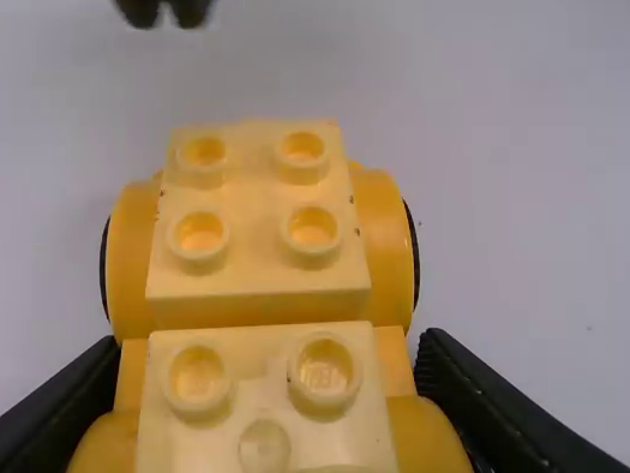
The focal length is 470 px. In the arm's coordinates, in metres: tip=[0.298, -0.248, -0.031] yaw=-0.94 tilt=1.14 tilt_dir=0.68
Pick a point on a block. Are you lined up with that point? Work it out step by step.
Block: pixel (277, 397)
Going straight down, the gripper lands at: (273, 359)
Gap right in the picture ≈ 0.003 m
Gap up in the picture ≈ -0.016 m
Picture right, in the arm's axes = (cos(yaw), sin(yaw)) = (cos(-0.94), sin(-0.94)) = (0.590, -0.808)
Picture up, in the arm's axes = (-sin(yaw), cos(yaw)) = (0.808, 0.590)
Move = gap right · picture right + gap up · picture up = 0.003 · (0.590, -0.808) + (-0.016) · (0.808, 0.590) = (-0.011, -0.012) m
Goal = tip + move = (0.298, -0.248) + (-0.011, -0.012) = (0.287, -0.260) m
Distance to move = √((-0.011)² + (-0.012)²) = 0.016 m
Lined up (within 0.02 m)? 0.016 < 0.02, so yes
